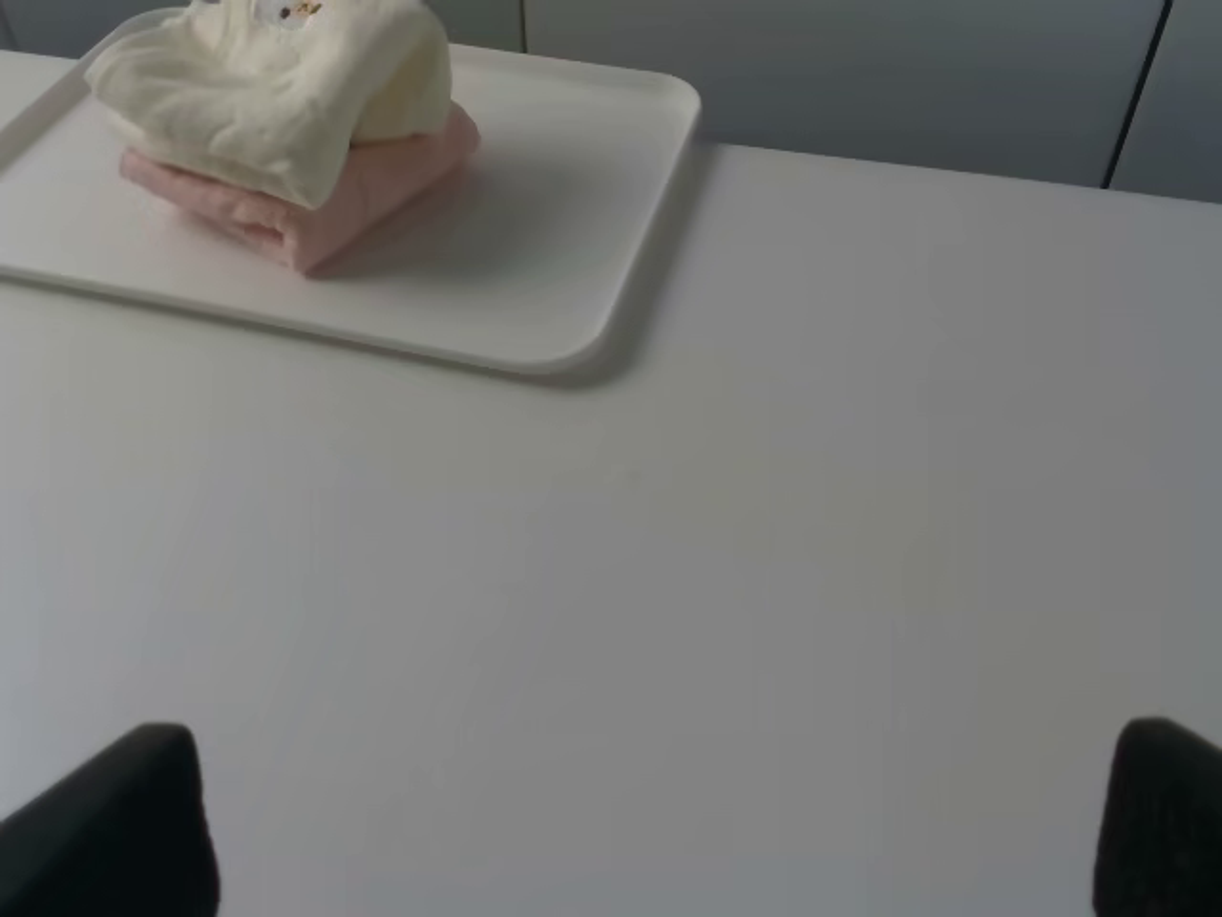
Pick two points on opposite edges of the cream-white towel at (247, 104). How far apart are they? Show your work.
Actual size: about 16.5 cm
Endpoints: (104, 104), (449, 104)
Size in pixels = 449 - 104 = 345 px
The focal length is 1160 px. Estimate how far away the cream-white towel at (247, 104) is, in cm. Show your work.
Distance from the camera = focal length * actual size / size in pixels = 1160 * 16.5 / 345 = 55.5 cm
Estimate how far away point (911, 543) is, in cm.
47.0
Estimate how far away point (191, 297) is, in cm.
56.0
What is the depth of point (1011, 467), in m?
0.499
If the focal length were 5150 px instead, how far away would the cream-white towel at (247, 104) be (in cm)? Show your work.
Distance from the camera = focal length * actual size / size in pixels = 5150 * 16.5 / 345 = 246.3 cm
